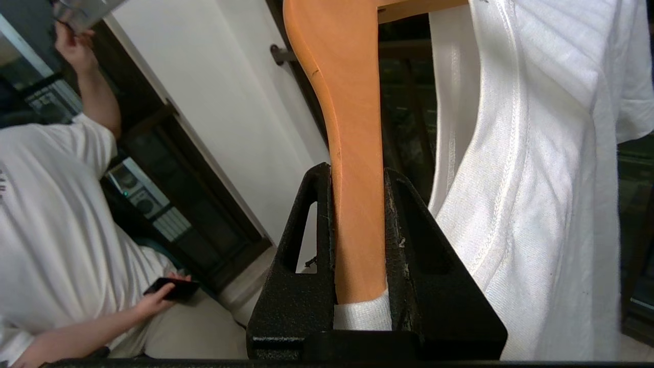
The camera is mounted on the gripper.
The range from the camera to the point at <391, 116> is 39.9 inches.
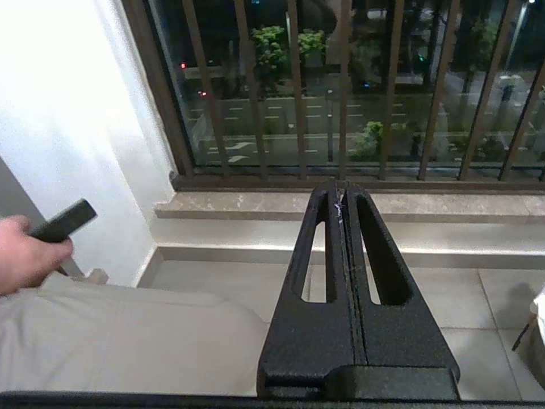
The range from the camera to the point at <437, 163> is 44.5 inches.
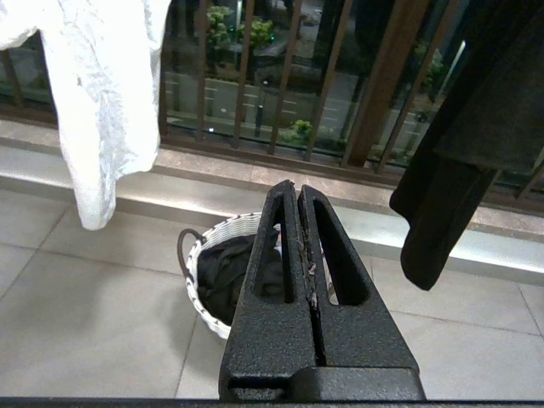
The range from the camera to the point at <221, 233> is 39.8 inches.
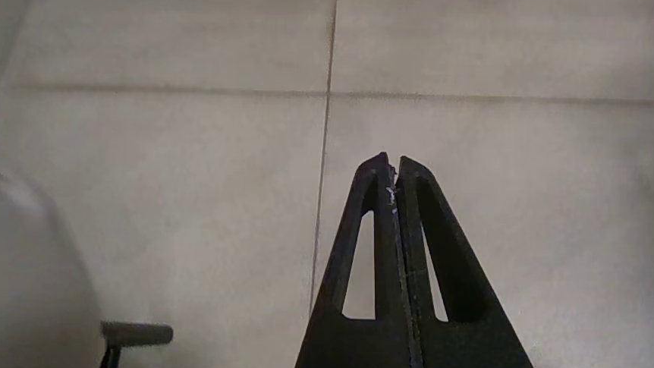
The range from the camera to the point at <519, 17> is 33.2 inches.
